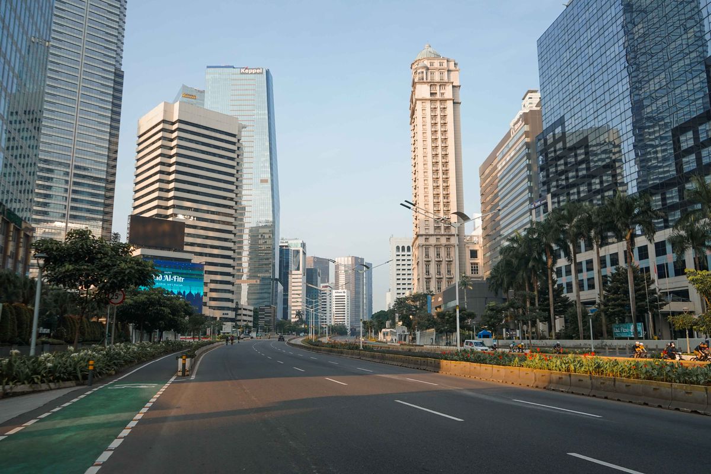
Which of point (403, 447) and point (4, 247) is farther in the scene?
point (4, 247)

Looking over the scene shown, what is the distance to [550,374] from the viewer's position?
20016 mm

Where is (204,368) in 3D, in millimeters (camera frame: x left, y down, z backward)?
(9260, 8096, -31281)

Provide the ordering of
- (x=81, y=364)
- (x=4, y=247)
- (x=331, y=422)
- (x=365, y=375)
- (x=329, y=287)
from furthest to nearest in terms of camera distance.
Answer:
(x=329, y=287), (x=4, y=247), (x=365, y=375), (x=81, y=364), (x=331, y=422)

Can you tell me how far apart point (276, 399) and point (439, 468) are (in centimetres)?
894

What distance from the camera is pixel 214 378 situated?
23.9 metres

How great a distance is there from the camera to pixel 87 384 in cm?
2089

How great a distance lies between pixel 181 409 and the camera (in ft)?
45.3

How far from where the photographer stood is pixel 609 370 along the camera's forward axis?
18688 mm

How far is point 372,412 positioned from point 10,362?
13727mm

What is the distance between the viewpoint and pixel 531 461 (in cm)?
775

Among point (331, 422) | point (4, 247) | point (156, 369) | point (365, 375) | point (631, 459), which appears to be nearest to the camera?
point (631, 459)

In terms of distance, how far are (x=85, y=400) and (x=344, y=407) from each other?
837 centimetres

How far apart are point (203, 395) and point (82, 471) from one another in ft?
32.4

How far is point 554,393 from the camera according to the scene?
60.9 ft

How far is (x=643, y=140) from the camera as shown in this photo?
76.1m

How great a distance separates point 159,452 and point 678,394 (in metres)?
13.6

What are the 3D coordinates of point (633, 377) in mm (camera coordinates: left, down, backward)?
(-9511, 4801, -17453)

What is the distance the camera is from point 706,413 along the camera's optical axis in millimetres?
13086

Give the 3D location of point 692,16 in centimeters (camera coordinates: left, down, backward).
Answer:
(-4530, -2968, -6850)

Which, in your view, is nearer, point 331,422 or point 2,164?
point 331,422

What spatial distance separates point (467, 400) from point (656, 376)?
20.1 feet

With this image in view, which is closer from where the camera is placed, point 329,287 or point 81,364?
point 81,364
